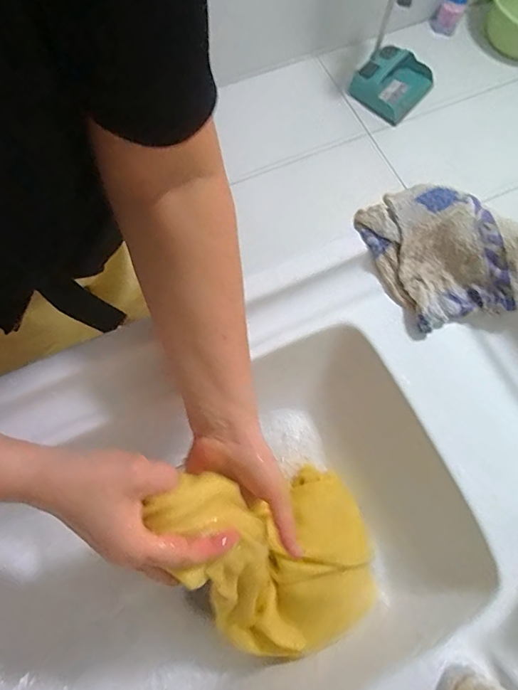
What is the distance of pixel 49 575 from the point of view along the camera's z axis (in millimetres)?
462

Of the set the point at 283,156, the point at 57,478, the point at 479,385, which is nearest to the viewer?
the point at 57,478

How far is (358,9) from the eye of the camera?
59.20 inches

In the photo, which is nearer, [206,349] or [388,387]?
[206,349]

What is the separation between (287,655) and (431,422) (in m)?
0.261

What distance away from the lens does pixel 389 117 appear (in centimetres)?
165.9

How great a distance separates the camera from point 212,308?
1.112 ft

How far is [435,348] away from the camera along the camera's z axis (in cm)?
45.2

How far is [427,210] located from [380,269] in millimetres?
74

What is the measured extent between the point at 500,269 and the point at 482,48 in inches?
71.82

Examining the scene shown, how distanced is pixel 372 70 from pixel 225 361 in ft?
5.619

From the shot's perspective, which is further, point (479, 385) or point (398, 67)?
point (398, 67)

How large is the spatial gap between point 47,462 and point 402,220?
0.381m

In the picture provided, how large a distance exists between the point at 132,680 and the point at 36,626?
11.0 centimetres

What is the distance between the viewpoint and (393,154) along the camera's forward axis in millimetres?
1661

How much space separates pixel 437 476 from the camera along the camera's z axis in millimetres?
430

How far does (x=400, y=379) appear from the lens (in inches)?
17.54

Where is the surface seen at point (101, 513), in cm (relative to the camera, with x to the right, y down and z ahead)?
(-10.4, 11.1, 29.5)

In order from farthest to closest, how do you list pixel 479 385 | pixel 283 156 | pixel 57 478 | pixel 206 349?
1. pixel 283 156
2. pixel 479 385
3. pixel 206 349
4. pixel 57 478

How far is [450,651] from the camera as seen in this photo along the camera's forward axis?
0.366 meters

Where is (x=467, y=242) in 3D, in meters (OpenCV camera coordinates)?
(0.207, -0.102, 0.445)

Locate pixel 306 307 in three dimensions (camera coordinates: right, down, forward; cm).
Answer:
(5.1, -4.0, 48.3)
